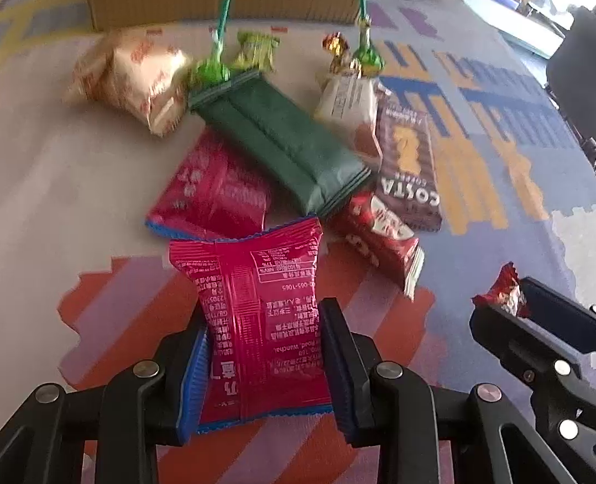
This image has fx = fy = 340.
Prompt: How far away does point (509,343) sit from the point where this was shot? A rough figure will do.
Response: Approx. 11 cm.

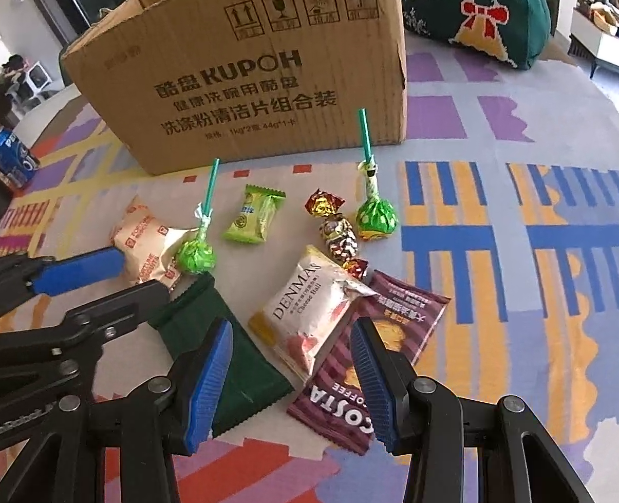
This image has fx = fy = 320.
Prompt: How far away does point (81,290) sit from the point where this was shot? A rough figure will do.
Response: Approx. 22 cm.

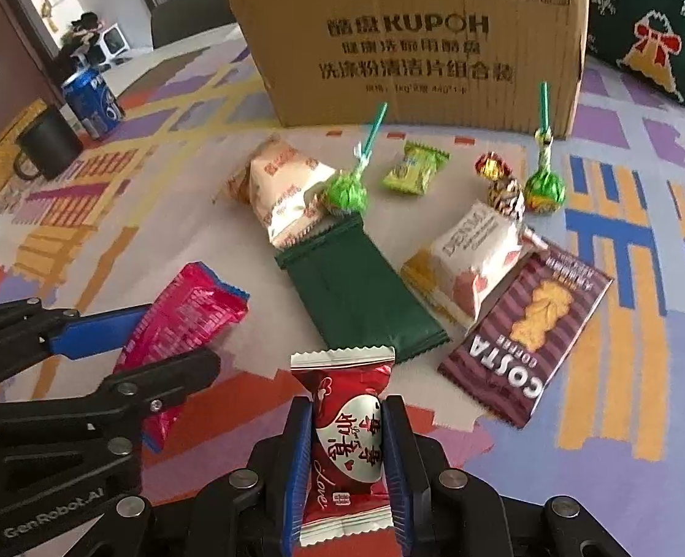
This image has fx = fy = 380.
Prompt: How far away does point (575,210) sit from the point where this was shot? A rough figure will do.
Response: Approx. 19 cm.

